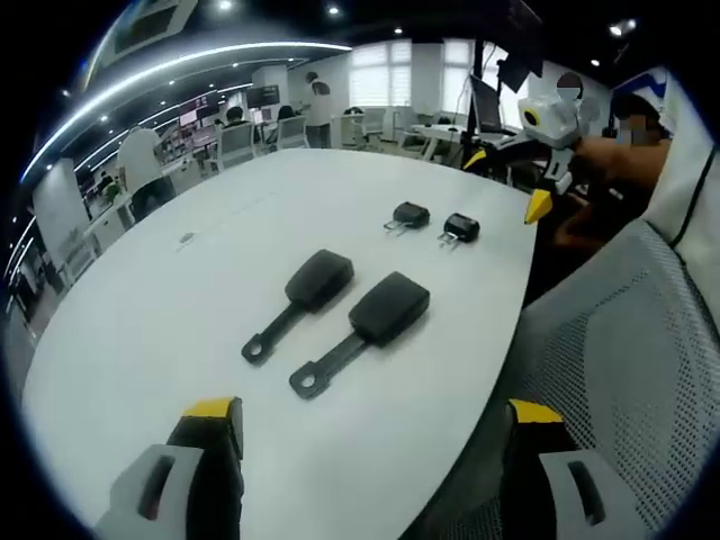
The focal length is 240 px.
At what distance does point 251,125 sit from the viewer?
1.90 m

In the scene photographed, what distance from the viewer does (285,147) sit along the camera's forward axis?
249.2cm

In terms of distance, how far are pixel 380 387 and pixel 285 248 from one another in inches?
9.79

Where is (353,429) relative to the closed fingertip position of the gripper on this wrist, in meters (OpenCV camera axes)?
(-0.017, 0.056, 0.050)

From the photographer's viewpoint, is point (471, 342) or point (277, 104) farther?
point (277, 104)

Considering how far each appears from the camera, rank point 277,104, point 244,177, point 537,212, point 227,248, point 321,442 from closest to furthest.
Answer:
point 321,442
point 537,212
point 227,248
point 244,177
point 277,104

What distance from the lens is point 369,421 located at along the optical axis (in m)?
0.17

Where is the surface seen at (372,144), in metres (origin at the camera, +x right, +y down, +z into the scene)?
(0.038, -2.244, 3.290)

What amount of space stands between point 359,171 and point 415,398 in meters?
0.59

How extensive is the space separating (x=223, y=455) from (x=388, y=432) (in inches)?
5.47

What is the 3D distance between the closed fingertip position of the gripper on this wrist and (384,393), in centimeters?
8.0

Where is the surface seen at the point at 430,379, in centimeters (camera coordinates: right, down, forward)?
(5.3, 8.3, 19.6)

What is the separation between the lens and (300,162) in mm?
730

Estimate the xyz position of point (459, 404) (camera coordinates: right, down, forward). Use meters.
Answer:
(0.077, 0.102, 0.177)

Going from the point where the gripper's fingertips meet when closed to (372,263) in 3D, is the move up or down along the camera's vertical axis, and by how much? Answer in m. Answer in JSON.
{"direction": "up", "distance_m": 0.088}

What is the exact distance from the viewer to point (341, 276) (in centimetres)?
26.3

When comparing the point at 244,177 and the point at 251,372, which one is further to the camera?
the point at 244,177

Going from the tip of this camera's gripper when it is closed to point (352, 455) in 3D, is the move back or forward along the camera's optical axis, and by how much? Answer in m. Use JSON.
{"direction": "forward", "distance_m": 0.034}

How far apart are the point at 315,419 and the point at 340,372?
0.05m

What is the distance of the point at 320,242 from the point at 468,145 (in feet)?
2.60

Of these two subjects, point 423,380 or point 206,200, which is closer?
point 423,380

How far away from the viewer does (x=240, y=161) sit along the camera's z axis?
1970 mm

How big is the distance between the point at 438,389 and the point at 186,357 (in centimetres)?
26.8

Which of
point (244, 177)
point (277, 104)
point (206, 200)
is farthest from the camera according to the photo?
point (277, 104)

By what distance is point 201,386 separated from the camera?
18.0 cm

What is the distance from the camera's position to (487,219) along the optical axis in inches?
16.09

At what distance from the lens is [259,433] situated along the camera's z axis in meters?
0.16
